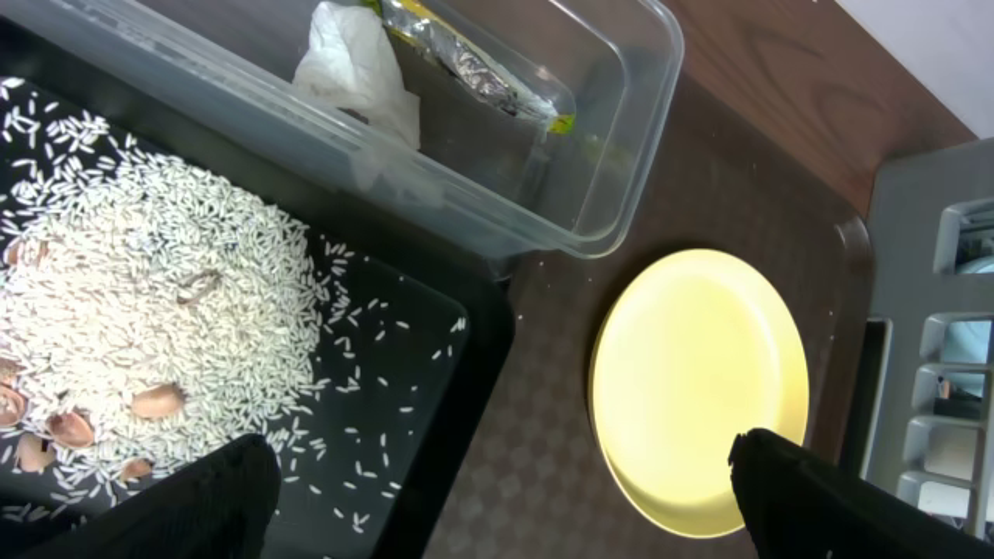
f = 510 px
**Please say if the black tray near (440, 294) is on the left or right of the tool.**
Left

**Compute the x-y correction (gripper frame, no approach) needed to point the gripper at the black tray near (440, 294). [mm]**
34 mm left, 60 mm down

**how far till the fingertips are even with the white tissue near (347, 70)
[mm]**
199 mm

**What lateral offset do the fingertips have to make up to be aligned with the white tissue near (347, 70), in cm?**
7.6 cm left

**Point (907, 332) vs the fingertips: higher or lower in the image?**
Higher

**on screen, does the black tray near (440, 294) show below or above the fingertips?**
Above

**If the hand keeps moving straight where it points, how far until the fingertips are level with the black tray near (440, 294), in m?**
0.182 m

